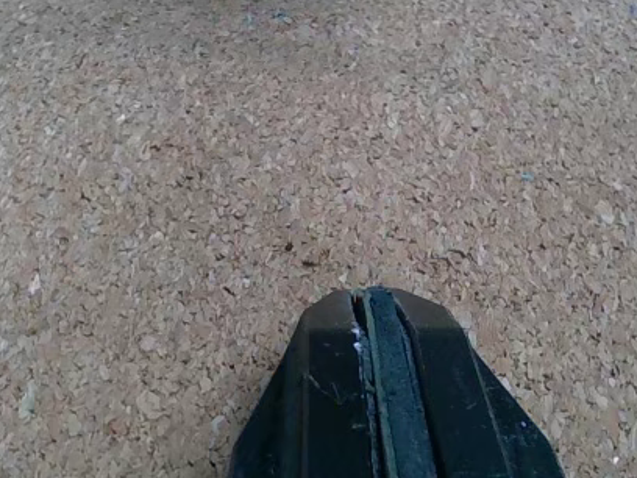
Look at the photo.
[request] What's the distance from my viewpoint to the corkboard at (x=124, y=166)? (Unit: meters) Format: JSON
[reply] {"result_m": 0.124}
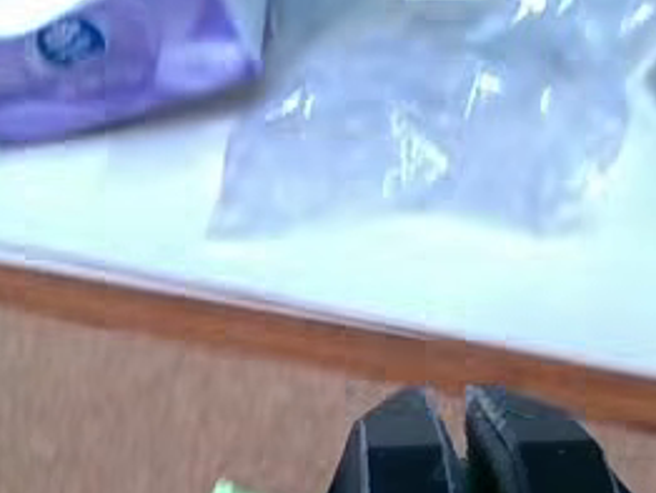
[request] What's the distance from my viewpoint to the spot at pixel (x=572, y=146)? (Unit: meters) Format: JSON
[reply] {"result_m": 0.346}
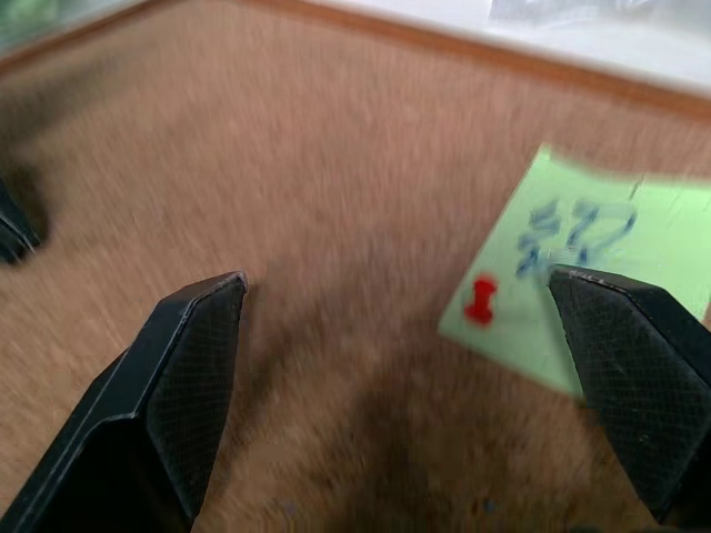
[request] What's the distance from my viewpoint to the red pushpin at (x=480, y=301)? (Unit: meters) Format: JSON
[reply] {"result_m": 0.111}
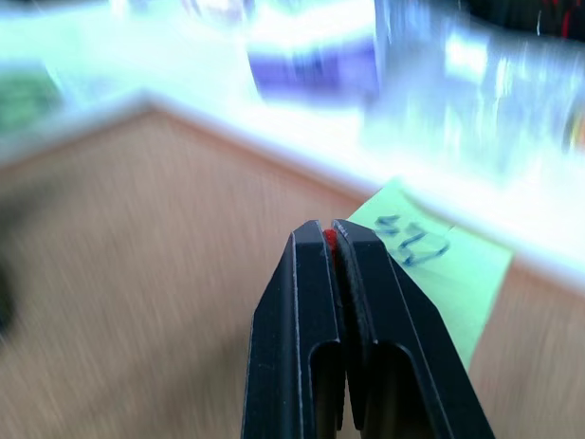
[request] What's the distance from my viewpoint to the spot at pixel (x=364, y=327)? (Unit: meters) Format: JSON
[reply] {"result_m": 0.063}
